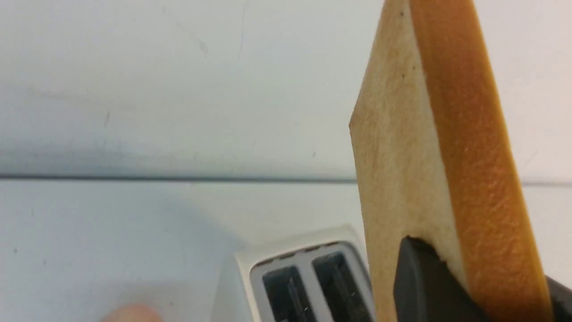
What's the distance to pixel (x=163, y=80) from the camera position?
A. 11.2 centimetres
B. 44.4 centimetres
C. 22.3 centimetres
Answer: B.
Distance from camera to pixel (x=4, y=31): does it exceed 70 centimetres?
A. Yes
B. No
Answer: B.
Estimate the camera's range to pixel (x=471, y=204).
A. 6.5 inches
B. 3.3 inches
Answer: B.
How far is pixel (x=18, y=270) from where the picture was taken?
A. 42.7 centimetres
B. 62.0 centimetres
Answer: A.
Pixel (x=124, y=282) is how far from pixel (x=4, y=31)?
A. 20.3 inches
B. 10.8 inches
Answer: B.
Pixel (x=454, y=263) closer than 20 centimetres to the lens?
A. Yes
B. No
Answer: A.
